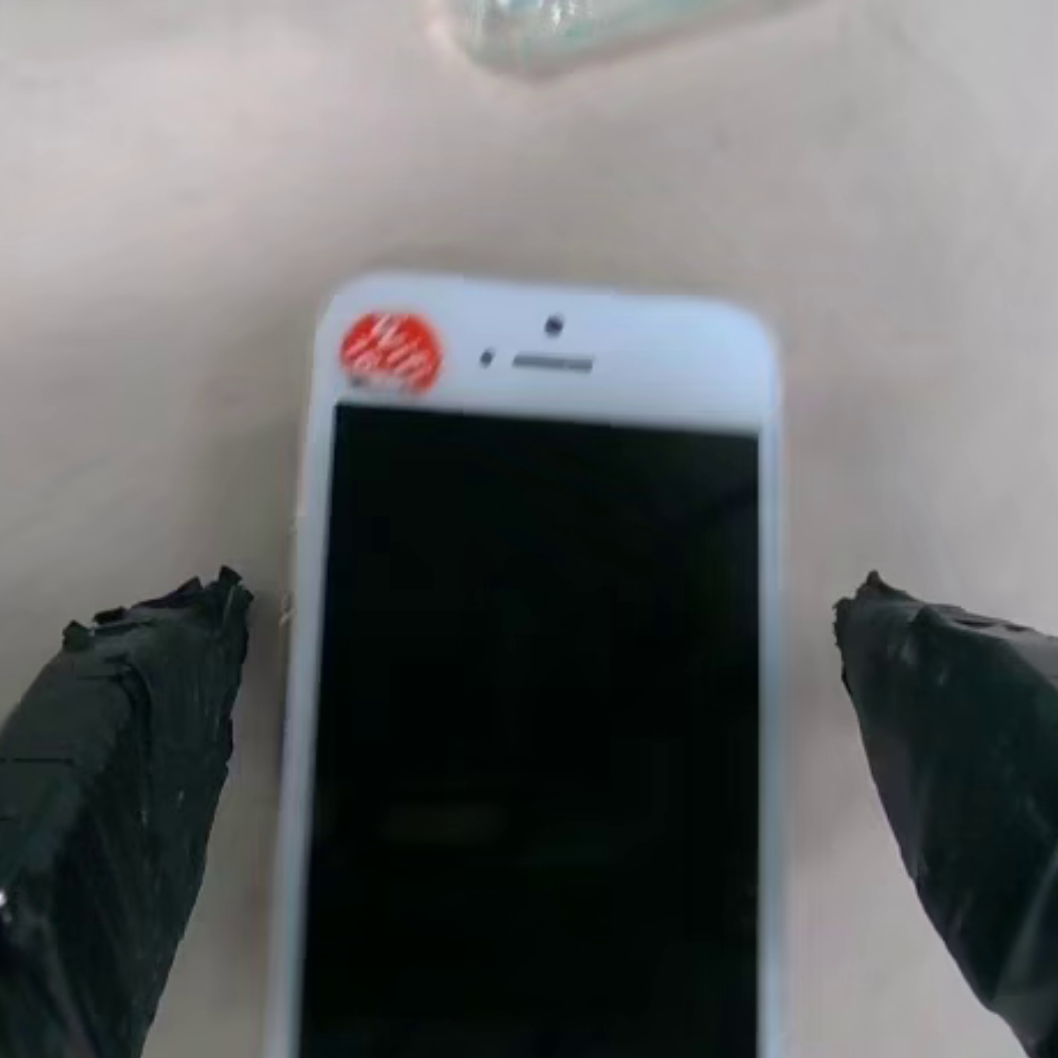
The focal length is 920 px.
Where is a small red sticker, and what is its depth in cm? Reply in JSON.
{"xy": [395, 351], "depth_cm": 10.4}
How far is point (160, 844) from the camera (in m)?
0.073
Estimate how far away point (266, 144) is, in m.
0.114
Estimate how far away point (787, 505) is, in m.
0.118
